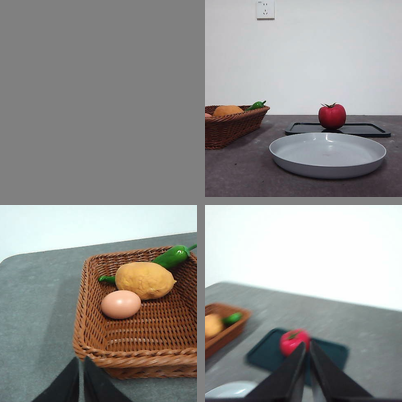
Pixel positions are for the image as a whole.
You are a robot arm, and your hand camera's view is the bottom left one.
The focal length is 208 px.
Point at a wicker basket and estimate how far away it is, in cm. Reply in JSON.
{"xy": [92, 335], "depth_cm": 25.5}
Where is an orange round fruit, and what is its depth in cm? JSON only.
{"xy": [145, 279], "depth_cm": 32.1}
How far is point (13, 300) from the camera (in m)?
0.445
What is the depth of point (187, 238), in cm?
63.5
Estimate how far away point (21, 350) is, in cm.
31.1
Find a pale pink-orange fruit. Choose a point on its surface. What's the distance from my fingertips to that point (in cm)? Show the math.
Where the fingertips would meet: pixel (83, 362), depth ~ 12.3 cm
Pale pink-orange fruit: pixel (120, 303), depth ~ 30.1 cm
Forward = object depth - fingertip depth = 30.1 - 12.3 = 17.8 cm
Right of the fingertips ~ 5.5 cm
Down from the fingertips ~ -4.2 cm
Total distance = sqrt(forward**2 + right**2 + down**2) = sqrt(17.8**2 + 5.5**2 + (-4.2)**2) = 19.1 cm
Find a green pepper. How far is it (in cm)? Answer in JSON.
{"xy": [171, 257], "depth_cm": 36.4}
